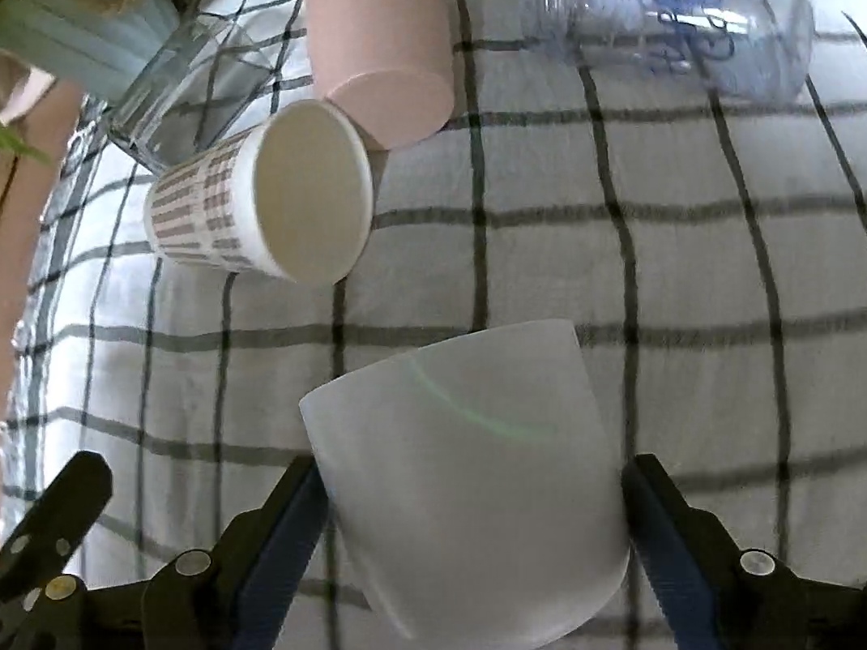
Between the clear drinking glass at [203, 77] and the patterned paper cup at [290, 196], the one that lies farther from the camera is the clear drinking glass.
